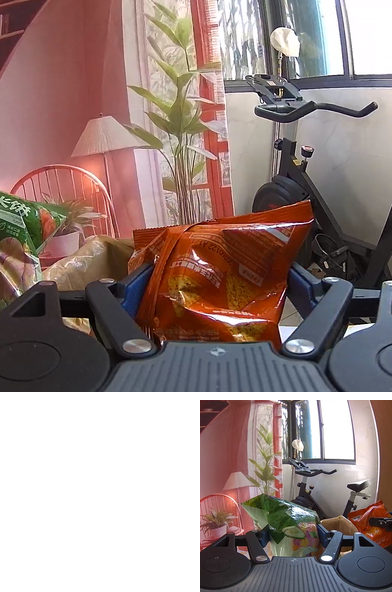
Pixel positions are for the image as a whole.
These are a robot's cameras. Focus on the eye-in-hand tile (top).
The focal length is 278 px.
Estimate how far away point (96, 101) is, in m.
0.82
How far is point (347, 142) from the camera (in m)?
1.18
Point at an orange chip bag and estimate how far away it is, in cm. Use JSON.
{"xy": [220, 270], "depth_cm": 11.2}
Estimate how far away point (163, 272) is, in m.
0.11
